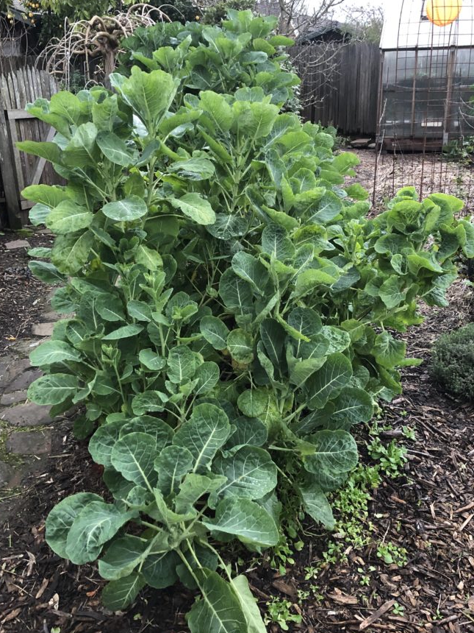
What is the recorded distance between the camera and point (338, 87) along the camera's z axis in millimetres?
15576

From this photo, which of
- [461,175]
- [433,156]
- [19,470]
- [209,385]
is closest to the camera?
[209,385]

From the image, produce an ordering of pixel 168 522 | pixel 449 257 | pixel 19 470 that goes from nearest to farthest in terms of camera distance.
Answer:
pixel 168 522, pixel 449 257, pixel 19 470

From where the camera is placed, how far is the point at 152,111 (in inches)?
64.9

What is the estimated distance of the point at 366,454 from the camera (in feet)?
8.17

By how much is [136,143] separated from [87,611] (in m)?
1.62

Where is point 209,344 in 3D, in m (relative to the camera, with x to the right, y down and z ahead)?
(-0.09, 0.09, 1.78)

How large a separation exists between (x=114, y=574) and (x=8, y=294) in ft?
14.4

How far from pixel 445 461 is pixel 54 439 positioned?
1.94m

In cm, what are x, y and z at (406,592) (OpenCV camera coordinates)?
(58, 95, 188)

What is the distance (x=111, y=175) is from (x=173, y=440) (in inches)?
32.8

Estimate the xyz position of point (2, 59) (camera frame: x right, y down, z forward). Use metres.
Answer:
(-3.34, -3.66, 7.74)

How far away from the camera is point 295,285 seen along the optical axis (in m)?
1.64

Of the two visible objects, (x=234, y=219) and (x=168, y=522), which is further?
(x=234, y=219)

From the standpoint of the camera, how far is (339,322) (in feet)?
6.92

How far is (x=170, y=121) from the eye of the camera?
165 centimetres

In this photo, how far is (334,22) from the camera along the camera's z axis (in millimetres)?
17267

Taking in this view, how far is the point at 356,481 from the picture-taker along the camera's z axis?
7.56 feet

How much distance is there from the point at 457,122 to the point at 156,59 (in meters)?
11.5

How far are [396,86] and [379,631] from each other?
11.7 metres

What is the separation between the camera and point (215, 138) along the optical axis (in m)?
1.82

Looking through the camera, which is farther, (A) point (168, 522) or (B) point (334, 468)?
(B) point (334, 468)

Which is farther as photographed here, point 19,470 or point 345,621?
point 19,470
